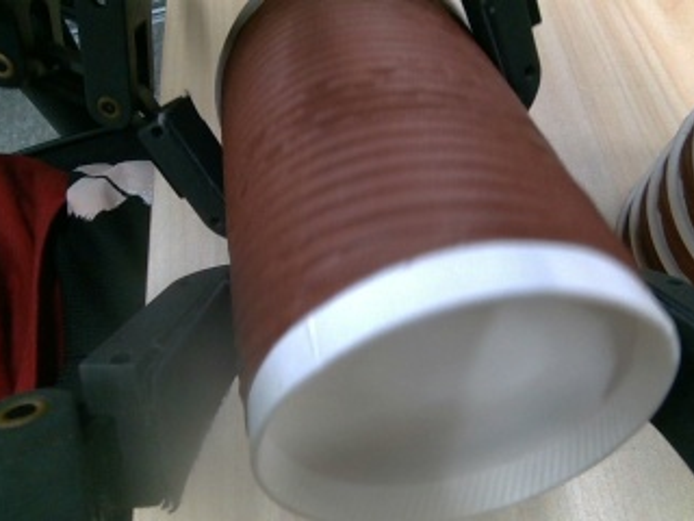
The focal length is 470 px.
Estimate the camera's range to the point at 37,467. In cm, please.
Approximately 5.4 centimeters.
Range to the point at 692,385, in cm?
Approximately 6.8 centimeters.
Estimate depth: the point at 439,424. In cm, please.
Maybe 6.8 centimeters.
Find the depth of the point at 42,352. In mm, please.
I'd say 253 millimeters.
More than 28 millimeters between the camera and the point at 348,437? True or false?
True
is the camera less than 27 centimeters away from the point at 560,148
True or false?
True
